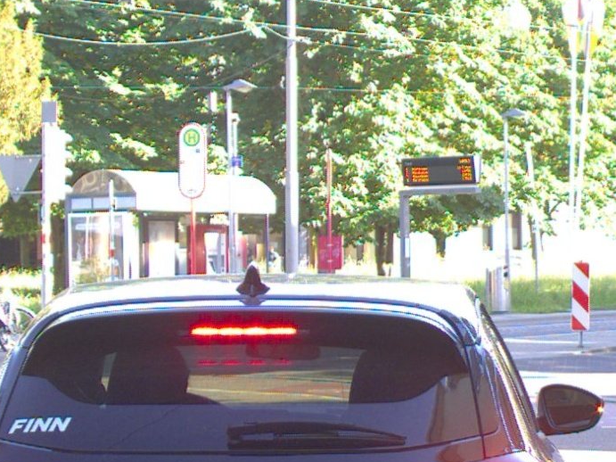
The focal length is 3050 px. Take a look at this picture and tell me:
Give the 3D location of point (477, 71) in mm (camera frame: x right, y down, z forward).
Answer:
(4263, -3997, 77082)

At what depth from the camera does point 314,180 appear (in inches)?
2986

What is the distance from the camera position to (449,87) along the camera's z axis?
77768 mm

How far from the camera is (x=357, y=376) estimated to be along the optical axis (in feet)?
24.0

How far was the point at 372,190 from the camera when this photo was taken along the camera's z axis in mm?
76744

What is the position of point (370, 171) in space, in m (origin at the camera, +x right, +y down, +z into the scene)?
(1.56, -1.49, 76.69)

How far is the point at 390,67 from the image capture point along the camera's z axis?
75806mm

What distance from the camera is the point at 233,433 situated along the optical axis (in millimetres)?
7110

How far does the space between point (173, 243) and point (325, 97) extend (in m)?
5.84

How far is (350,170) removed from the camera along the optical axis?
251 feet

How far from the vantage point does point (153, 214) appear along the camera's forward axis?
5926 cm

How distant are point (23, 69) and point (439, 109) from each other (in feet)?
53.8

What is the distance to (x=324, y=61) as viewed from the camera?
7778 centimetres

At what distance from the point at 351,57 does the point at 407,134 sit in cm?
239

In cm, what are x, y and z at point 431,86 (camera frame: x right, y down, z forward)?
(308, -358, 7674)
